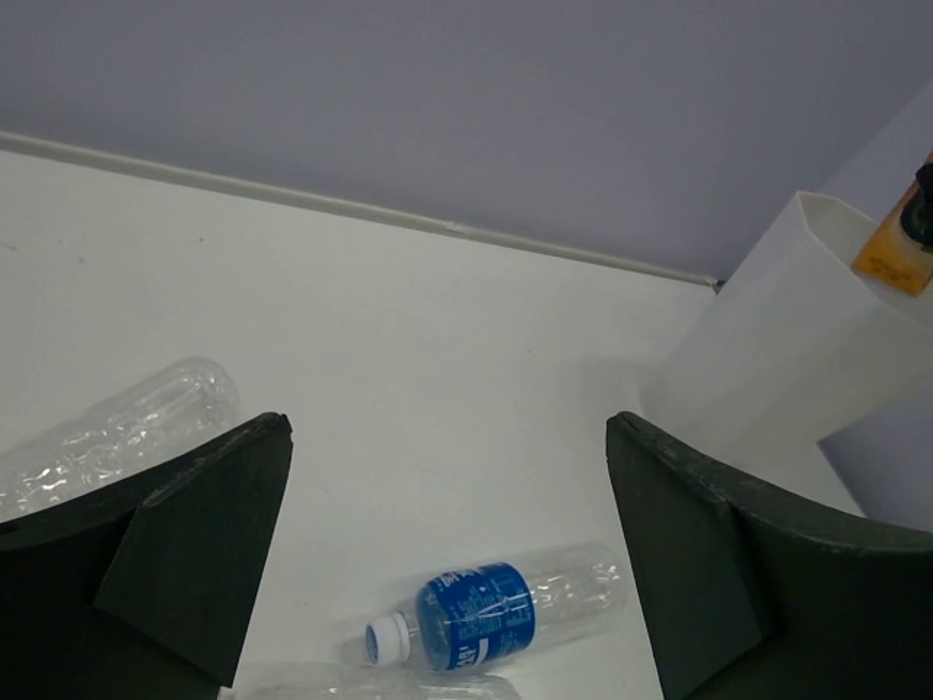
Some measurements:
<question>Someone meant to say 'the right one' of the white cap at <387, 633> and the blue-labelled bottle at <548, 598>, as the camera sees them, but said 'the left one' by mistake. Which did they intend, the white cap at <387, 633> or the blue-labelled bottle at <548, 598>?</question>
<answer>the blue-labelled bottle</answer>
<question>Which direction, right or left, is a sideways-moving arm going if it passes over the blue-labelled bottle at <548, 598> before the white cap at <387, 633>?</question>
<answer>left</answer>
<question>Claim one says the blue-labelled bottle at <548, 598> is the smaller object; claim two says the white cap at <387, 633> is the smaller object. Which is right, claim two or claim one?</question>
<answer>claim two</answer>
